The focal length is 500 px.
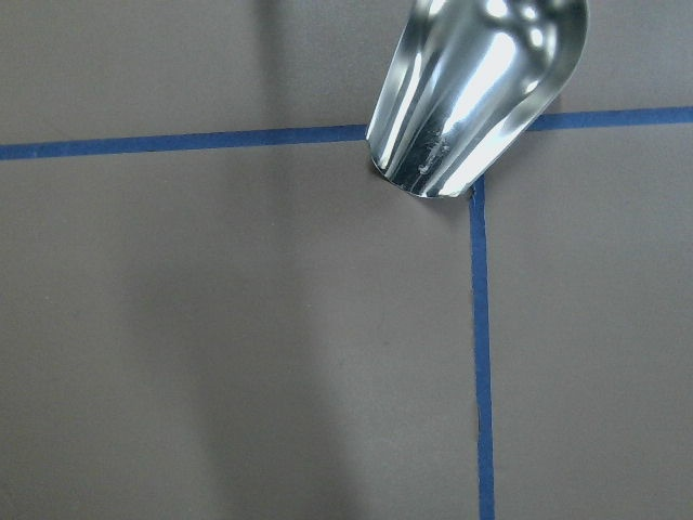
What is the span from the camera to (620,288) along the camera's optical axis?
0.32 metres

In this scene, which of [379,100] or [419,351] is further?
[419,351]

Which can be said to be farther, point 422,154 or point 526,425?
point 526,425

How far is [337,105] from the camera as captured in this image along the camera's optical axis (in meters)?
0.32

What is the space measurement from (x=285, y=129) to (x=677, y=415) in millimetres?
316

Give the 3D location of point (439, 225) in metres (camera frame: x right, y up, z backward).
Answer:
(0.059, 0.021, -0.324)

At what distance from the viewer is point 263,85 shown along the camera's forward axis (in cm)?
32.2

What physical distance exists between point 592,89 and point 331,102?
164mm

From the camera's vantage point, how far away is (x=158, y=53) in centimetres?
32.3

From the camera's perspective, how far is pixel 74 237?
1.091ft

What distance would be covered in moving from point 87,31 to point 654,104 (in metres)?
0.36

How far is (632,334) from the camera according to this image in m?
0.32

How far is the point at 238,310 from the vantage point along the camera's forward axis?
332 mm

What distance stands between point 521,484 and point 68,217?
1.145ft

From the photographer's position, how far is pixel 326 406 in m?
0.33

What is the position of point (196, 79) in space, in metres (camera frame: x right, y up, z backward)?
(-0.098, 0.115, -0.323)

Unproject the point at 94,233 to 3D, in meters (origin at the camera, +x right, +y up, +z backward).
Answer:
(-0.168, 0.017, -0.332)

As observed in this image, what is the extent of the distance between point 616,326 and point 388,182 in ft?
0.57

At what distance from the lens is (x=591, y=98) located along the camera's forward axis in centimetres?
31.4

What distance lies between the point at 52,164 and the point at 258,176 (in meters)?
0.14
